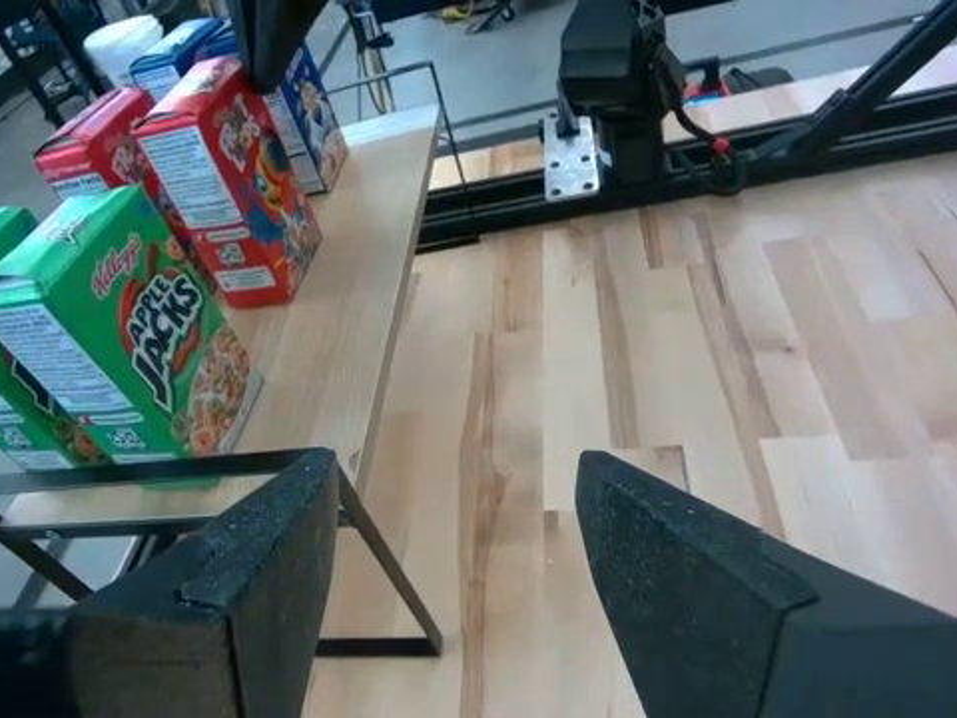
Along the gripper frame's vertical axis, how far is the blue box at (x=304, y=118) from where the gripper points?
Up by 6cm

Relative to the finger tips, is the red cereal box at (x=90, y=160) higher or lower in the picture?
Higher

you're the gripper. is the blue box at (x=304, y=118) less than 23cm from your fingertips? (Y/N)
N

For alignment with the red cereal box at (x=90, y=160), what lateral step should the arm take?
Left by 18cm

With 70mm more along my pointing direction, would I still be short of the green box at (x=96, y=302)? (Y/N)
Y

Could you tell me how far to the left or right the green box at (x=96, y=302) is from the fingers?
Left by 13cm

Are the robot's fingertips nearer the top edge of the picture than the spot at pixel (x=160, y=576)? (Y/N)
Y

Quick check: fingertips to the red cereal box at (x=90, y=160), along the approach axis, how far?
Approx. 26cm

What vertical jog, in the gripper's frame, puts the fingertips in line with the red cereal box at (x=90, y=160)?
Up by 4cm

